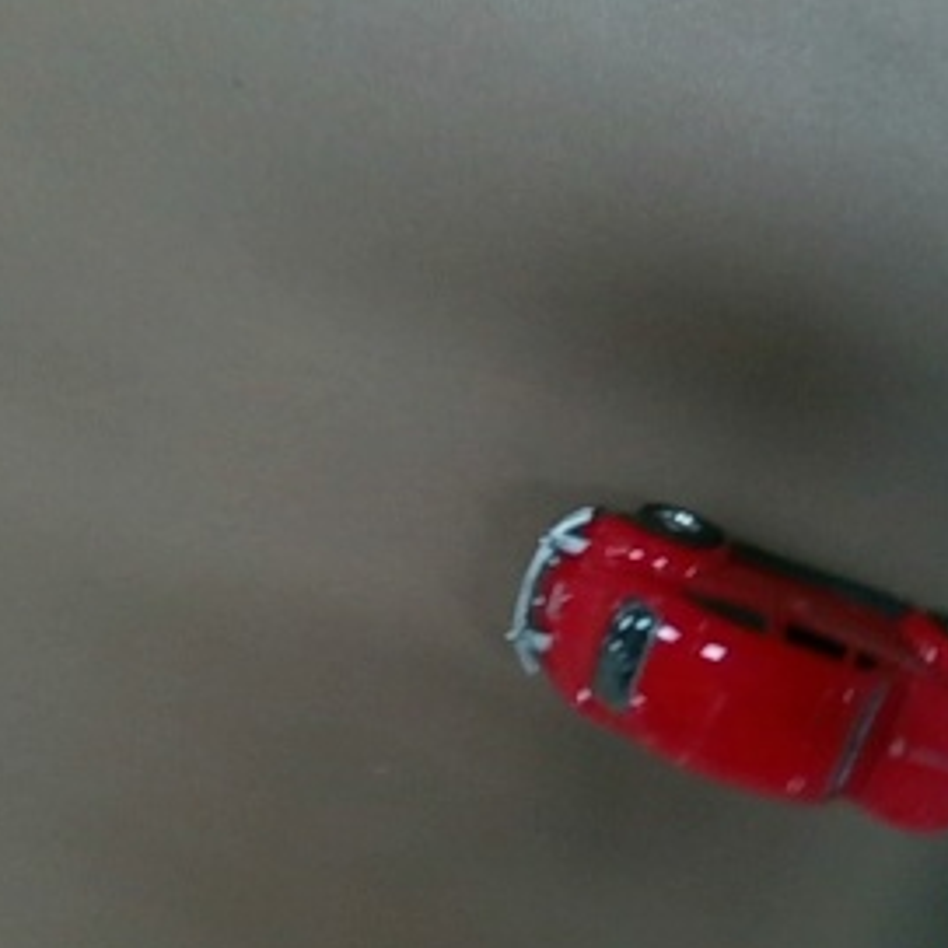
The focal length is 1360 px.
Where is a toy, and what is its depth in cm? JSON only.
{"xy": [778, 666], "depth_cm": 26.9}
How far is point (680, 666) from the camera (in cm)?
27.2
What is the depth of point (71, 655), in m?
0.32
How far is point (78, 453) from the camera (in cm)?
30.2
